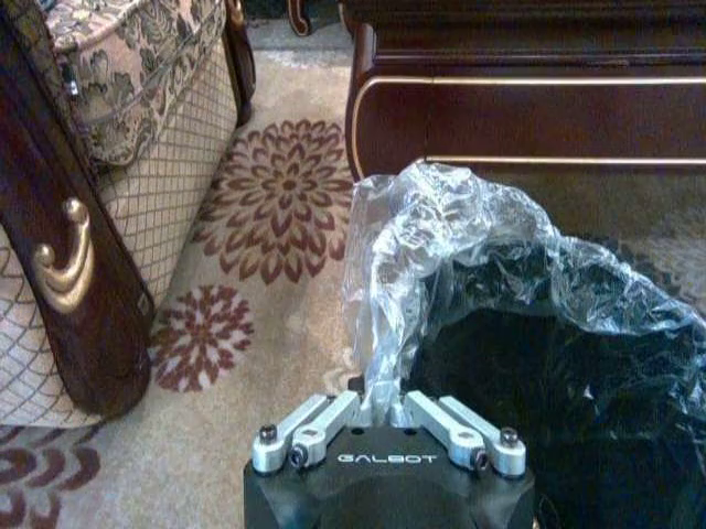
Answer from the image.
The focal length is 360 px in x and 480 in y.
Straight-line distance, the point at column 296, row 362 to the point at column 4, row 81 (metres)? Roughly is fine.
approx. 0.53 meters

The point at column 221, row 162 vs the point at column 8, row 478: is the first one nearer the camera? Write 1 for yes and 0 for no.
0

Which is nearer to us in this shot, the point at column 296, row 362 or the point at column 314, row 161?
the point at column 296, row 362

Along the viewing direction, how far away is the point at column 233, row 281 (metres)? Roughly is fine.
approx. 0.85 meters

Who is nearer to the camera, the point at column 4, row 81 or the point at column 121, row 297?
the point at column 4, row 81

